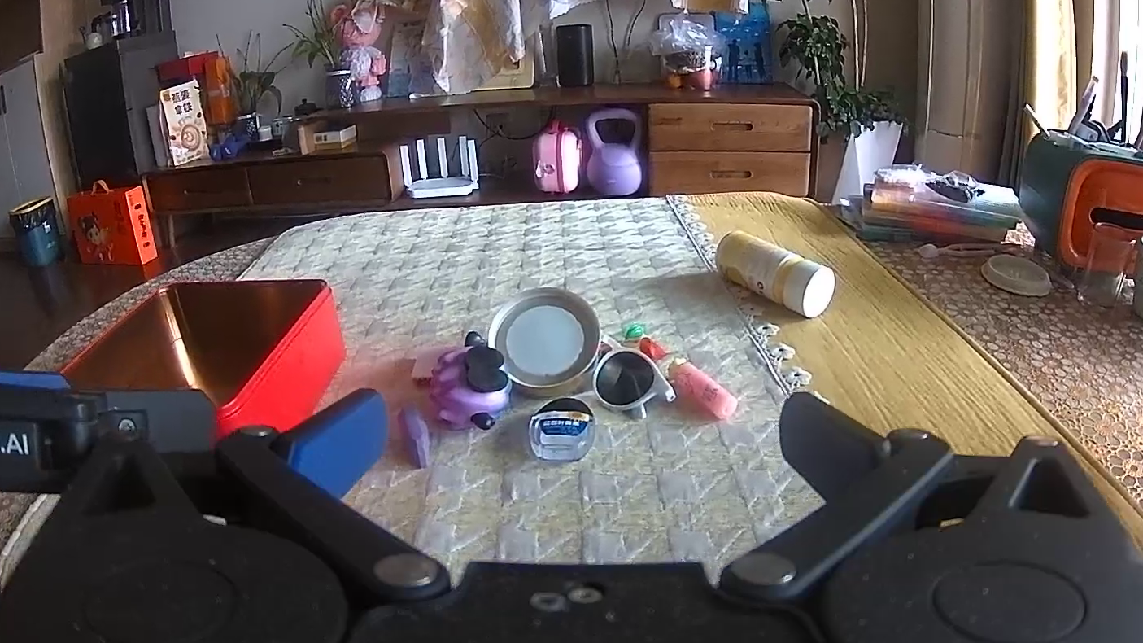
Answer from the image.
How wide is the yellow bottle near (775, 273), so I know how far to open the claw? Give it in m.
About 0.045 m across.

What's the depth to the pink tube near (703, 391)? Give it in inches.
Looks like 14.9 in.

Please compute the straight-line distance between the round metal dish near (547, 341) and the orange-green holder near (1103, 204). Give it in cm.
approx 58.3 cm

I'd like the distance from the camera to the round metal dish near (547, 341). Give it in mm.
About 409 mm from the camera.

